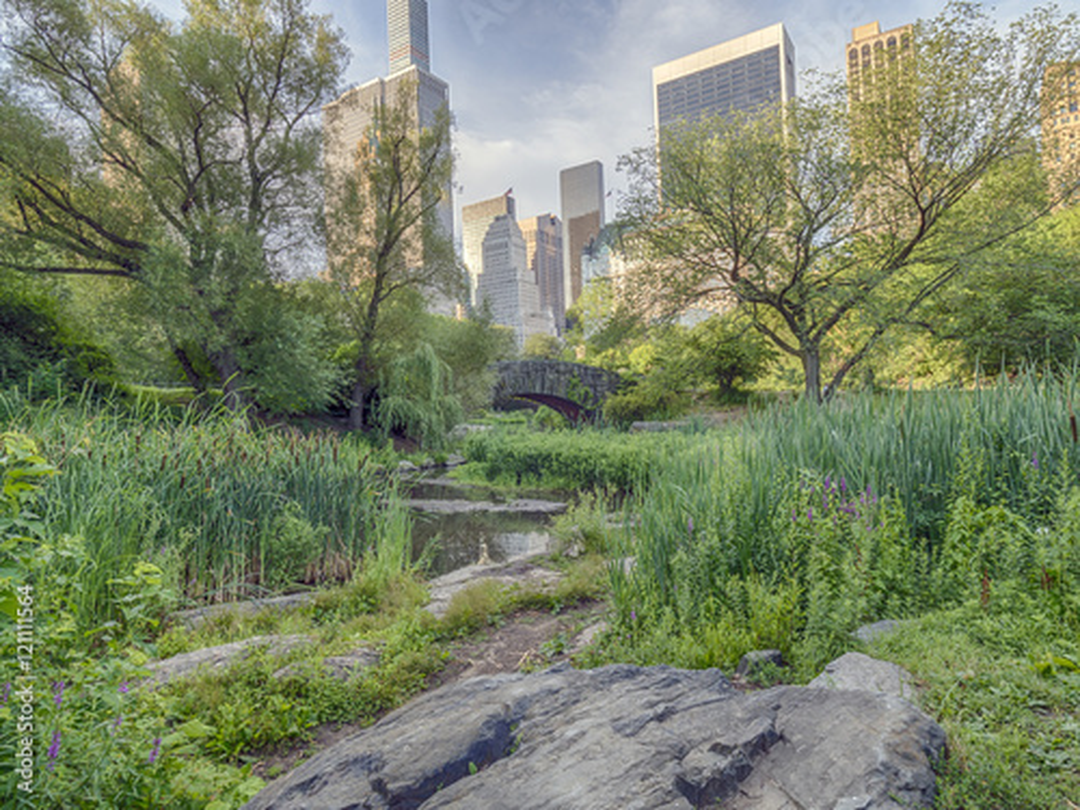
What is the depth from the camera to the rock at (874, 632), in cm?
255.1
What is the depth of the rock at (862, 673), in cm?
201.6
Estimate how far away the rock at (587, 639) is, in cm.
348.8
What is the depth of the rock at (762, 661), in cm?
245.1
